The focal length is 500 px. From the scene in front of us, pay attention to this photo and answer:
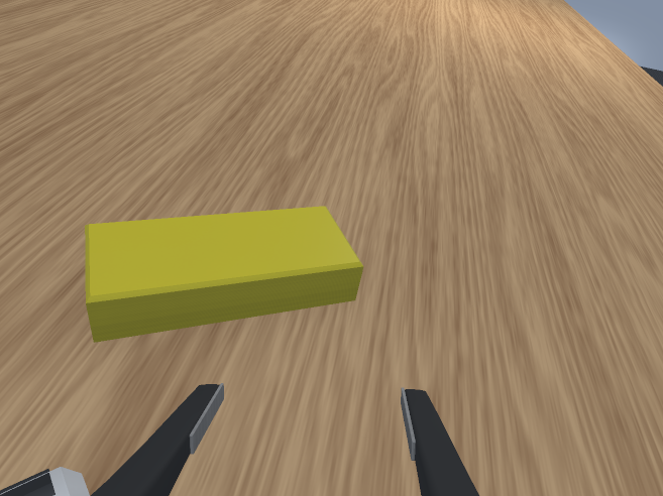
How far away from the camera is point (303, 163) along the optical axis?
259 mm

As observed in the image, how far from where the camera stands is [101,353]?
0.483 feet

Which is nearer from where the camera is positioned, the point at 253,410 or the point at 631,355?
the point at 253,410

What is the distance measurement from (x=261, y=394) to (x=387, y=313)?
5.7cm

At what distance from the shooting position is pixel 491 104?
15.04 inches

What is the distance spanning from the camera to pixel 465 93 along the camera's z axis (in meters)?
0.394

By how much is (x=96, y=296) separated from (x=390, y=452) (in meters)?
0.092

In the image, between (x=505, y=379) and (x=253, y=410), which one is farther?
(x=505, y=379)

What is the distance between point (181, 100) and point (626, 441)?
276 millimetres

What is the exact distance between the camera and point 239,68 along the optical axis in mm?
358

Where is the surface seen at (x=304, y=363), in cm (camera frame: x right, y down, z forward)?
(-0.9, 3.6, 15.5)

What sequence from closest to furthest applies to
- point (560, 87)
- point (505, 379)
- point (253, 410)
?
point (253, 410)
point (505, 379)
point (560, 87)

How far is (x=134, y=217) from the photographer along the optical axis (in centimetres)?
20.1

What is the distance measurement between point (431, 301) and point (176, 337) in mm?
92

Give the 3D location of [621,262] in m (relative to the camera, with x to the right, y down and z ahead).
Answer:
(0.136, 0.007, 0.230)

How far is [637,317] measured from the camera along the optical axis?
199mm

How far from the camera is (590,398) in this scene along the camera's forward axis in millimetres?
161
